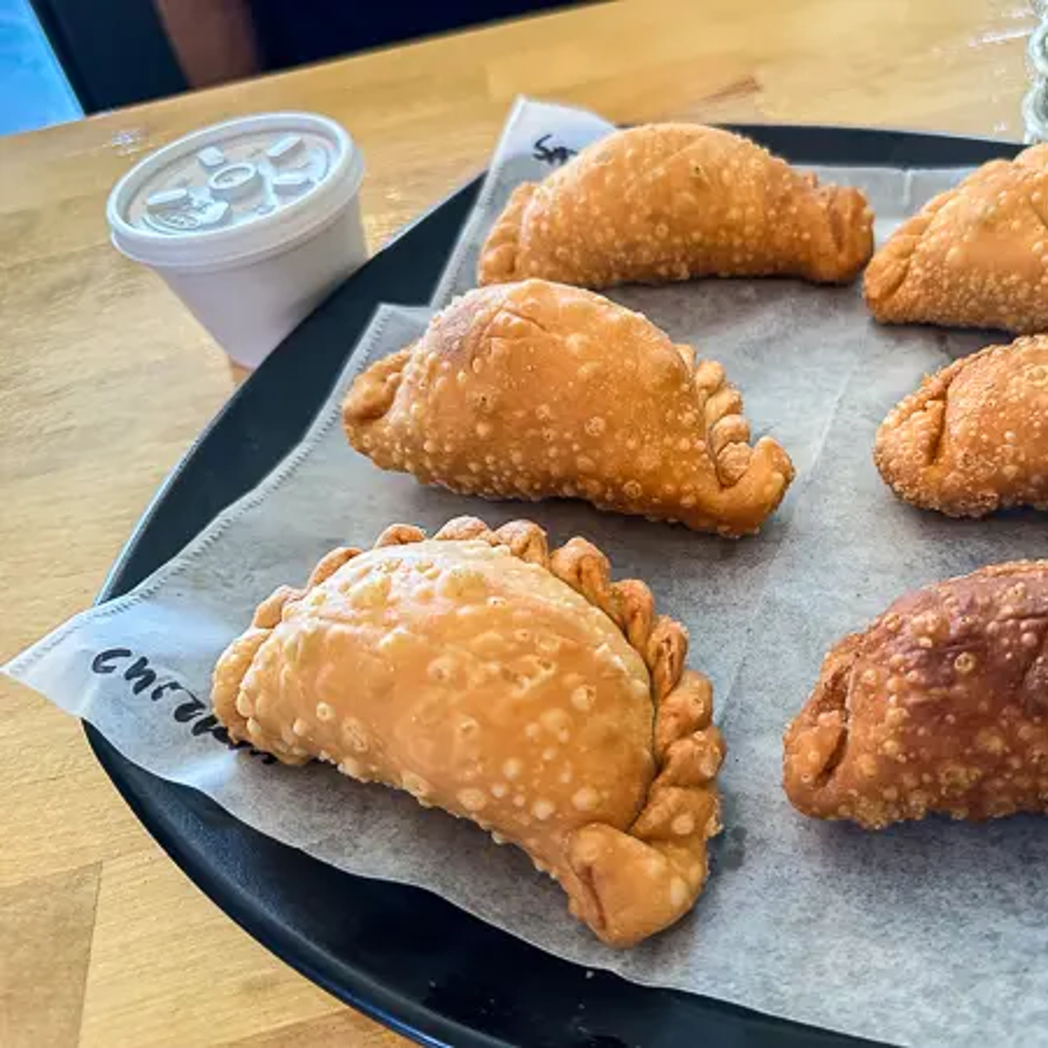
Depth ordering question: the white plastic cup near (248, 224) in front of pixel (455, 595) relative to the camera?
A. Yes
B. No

B

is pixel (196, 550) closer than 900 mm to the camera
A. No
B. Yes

B

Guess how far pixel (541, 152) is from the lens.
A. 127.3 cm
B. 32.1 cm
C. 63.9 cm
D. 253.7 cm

C

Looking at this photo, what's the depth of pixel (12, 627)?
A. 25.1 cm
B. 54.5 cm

B

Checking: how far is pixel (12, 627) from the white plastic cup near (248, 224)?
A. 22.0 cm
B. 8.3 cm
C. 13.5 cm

C

